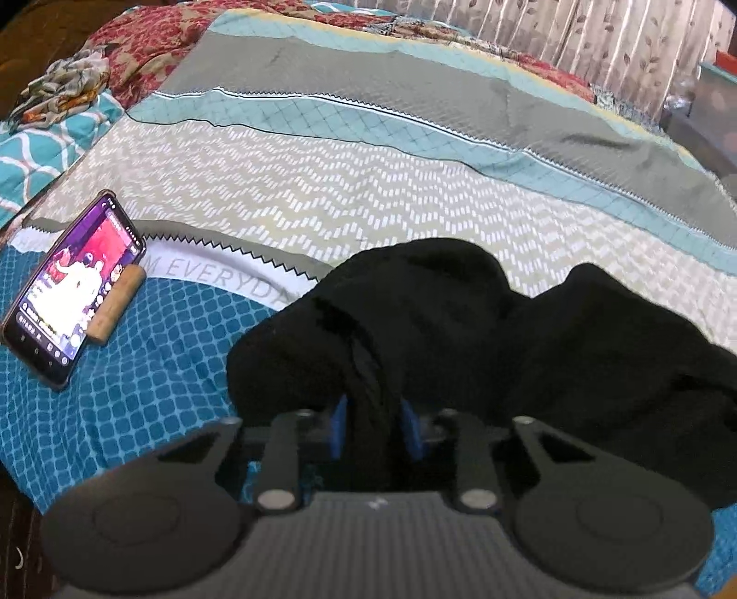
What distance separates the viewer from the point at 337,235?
0.32m

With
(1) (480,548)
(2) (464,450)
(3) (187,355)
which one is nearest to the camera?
(1) (480,548)

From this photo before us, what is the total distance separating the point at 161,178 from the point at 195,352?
282 mm

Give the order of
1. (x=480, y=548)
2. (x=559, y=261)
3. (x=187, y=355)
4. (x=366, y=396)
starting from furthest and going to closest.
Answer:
1. (x=559, y=261)
2. (x=187, y=355)
3. (x=366, y=396)
4. (x=480, y=548)

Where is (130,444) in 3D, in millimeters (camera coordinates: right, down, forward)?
(-156, 80, 165)

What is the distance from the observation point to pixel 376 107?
1.604 feet

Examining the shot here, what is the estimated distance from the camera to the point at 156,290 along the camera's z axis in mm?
251

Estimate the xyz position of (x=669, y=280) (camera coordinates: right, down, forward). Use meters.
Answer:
(0.444, -0.056, 0.381)

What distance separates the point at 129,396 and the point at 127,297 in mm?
106

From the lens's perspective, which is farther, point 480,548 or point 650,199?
point 650,199

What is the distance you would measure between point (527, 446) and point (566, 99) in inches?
32.26

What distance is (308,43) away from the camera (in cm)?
55.6

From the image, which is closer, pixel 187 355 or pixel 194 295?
pixel 187 355

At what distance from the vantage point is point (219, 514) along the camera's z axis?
51 millimetres

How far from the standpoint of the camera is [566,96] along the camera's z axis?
58.1 centimetres

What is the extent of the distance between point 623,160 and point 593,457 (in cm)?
71.9

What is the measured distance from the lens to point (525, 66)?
0.66 m

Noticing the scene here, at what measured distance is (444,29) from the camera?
77.2 cm

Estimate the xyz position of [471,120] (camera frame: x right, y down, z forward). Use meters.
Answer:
(0.161, -0.338, 0.507)

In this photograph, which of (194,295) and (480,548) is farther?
(194,295)

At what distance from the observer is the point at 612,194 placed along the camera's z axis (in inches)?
19.17

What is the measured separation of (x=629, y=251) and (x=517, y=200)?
0.630 feet

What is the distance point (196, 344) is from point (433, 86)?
58.7 cm
